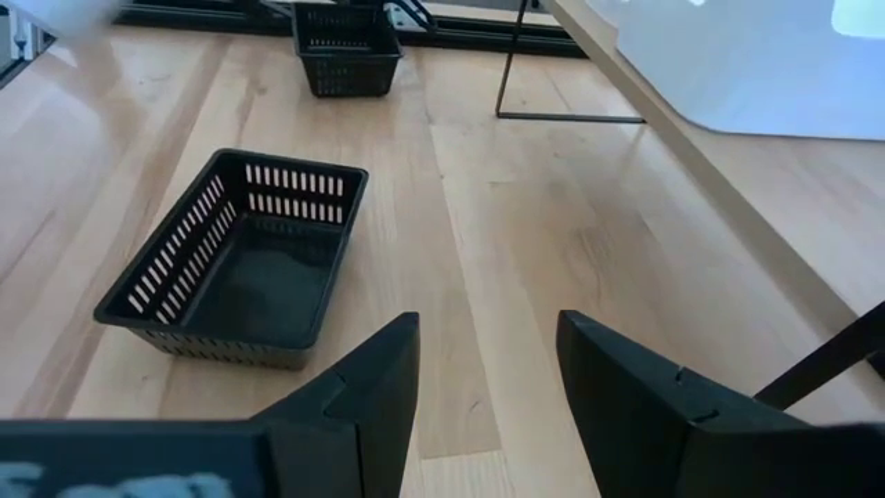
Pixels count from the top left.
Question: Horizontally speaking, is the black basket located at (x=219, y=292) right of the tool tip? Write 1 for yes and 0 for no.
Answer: 0

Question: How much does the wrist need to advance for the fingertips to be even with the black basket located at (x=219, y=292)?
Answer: It's 17.7 cm.

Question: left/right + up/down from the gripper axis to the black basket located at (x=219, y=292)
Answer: It's 16.2 cm left and 7.6 cm down.

